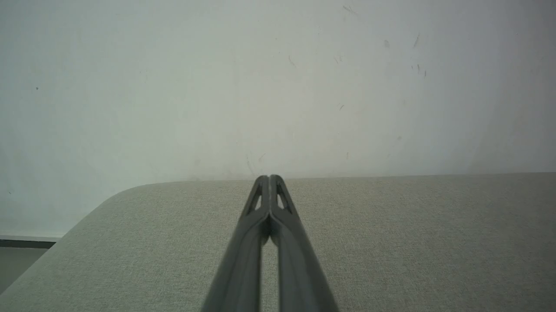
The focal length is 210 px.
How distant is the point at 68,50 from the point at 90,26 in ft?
0.26

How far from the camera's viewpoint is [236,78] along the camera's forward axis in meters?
0.47

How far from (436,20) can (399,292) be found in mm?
490

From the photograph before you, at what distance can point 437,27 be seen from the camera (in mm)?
413

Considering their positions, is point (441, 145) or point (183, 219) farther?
point (441, 145)

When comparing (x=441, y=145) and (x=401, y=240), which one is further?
(x=441, y=145)

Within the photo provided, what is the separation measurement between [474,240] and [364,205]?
0.14 meters

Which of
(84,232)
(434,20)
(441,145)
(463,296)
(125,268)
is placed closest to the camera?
(463,296)

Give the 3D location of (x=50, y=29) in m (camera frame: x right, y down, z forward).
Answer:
(-0.482, -0.261, 0.424)

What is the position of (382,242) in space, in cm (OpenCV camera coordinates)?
(13.3, 11.5, 26.4)

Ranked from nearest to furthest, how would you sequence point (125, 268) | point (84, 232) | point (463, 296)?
point (463, 296) → point (125, 268) → point (84, 232)

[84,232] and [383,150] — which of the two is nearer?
[84,232]

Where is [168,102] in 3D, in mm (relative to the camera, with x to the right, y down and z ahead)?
(-253, -114, 501)

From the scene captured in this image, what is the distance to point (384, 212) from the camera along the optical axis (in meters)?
0.32

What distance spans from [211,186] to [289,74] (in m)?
0.29

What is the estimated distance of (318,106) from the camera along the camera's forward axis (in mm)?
496

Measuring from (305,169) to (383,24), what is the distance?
36.8 cm

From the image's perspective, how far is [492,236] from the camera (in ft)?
0.83

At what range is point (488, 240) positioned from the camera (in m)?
0.25

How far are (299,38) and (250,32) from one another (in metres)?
0.10

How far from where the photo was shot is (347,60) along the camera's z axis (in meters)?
0.45

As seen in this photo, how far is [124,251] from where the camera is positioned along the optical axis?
0.944 ft

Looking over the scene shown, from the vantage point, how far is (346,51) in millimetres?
438
